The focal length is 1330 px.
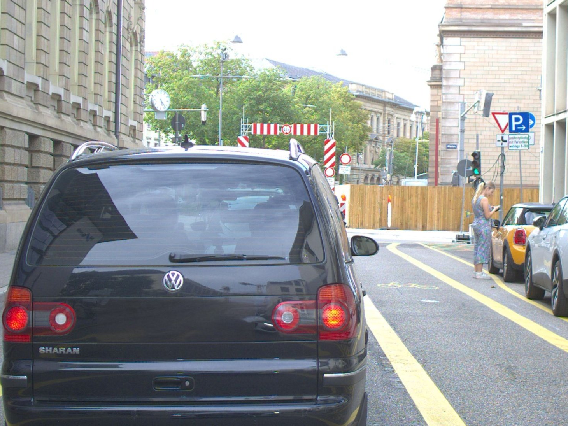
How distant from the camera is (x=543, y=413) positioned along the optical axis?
9.36m

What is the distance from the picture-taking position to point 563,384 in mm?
10855

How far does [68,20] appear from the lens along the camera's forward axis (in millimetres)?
36410

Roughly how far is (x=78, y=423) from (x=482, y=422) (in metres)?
3.75

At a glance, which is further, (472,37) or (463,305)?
(472,37)

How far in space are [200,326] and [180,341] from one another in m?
0.11

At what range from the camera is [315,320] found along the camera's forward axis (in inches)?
232

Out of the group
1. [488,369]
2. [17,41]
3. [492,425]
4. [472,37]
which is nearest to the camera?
[492,425]

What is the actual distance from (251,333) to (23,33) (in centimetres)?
2491

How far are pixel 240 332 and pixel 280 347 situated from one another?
0.74 feet

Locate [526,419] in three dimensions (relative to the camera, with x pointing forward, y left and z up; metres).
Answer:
(9.11, -1.66, -1.40)

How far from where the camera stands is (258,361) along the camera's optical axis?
582cm

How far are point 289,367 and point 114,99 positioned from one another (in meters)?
38.7

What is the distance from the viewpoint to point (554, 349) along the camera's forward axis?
13436 millimetres

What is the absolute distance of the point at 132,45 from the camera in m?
47.2

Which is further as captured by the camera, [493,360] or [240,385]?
[493,360]

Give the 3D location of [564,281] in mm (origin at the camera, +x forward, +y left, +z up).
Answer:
(17476, -3679, -888)

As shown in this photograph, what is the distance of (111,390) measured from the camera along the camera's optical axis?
5.86 metres

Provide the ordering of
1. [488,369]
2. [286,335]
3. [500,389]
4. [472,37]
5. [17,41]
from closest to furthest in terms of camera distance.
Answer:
[286,335] < [500,389] < [488,369] < [17,41] < [472,37]

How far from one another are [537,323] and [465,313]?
1.17 meters

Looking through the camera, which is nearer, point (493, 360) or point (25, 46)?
point (493, 360)

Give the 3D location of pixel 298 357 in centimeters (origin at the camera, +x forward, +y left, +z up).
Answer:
(587, -6, -63)

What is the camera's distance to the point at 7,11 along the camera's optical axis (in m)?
29.1
